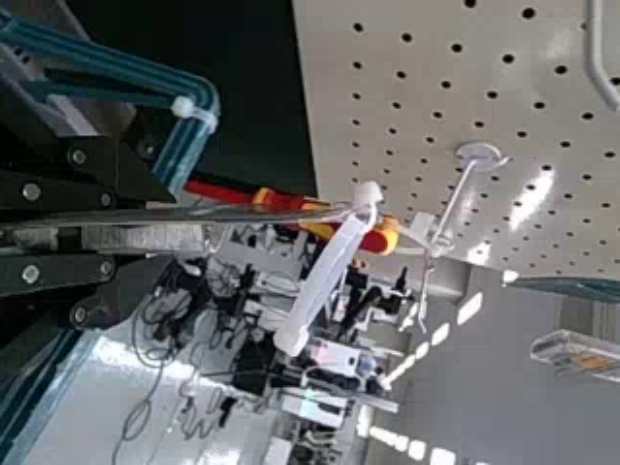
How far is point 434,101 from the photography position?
26.9 centimetres

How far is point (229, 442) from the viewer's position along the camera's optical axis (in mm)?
3781

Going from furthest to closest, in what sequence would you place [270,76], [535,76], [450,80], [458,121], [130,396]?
1. [130,396]
2. [270,76]
3. [458,121]
4. [450,80]
5. [535,76]

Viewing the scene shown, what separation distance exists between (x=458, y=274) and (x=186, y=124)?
15.436 feet

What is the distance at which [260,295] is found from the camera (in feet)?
7.603

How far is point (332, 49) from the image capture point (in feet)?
0.850

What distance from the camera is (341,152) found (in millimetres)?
359

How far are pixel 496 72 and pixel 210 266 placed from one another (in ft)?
7.527

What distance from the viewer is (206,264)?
93.43 inches

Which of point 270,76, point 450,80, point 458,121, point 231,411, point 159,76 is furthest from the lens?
point 231,411

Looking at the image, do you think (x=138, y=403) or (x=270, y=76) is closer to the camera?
(x=270, y=76)

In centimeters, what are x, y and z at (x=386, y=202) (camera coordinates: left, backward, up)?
(-7.7, -41.5, 3.0)

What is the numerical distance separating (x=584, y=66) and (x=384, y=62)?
0.110 meters

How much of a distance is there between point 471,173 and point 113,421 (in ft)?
7.154

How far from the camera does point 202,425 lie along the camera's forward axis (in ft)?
10.021

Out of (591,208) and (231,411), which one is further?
(231,411)

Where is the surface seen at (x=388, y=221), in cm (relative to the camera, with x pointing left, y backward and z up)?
(-5.1, -26.7, 0.7)

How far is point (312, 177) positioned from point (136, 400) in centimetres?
206.6

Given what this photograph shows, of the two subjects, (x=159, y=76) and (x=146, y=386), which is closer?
(x=159, y=76)

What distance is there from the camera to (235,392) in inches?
137.69

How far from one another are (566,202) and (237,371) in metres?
3.178

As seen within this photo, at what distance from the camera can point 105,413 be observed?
1941 mm

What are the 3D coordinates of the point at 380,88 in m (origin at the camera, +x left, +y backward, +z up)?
(-0.047, -0.274, 0.096)
